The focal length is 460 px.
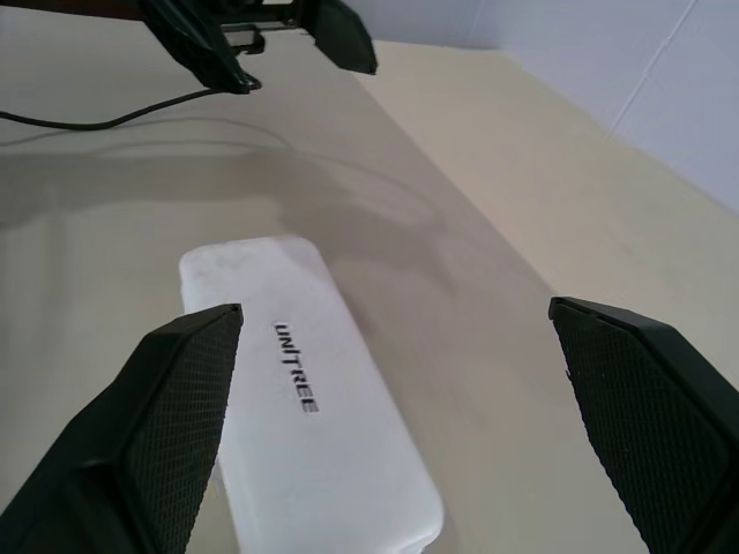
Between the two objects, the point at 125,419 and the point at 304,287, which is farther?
the point at 304,287

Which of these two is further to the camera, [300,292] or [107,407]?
[300,292]

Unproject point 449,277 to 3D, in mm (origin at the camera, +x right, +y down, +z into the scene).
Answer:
(68, 2, 360)

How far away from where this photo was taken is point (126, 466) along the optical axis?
5.6 centimetres

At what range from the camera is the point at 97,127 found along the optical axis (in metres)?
0.39

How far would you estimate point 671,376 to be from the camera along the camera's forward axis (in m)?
0.07

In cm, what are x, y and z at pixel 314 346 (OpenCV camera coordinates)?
(-2.7, 3.9, 25.1)

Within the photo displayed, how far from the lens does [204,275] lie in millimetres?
275

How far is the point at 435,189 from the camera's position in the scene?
46.7 cm

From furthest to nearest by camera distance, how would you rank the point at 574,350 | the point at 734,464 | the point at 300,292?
the point at 300,292 > the point at 574,350 > the point at 734,464

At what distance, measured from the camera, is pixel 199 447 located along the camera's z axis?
0.250ft

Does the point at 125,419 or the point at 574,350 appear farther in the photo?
the point at 574,350

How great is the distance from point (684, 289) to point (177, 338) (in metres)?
0.52

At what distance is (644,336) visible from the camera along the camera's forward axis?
7.2cm

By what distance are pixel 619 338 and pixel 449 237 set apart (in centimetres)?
33.6

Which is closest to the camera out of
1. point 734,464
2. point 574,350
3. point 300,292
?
point 734,464

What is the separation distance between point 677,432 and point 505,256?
0.36 m

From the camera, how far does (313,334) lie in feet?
0.84

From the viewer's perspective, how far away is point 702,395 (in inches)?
2.42

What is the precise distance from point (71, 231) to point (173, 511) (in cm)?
29.7

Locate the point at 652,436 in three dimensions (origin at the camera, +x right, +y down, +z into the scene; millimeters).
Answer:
(44, 24, 68)

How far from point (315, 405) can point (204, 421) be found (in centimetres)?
15.5

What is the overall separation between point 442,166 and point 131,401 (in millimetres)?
484
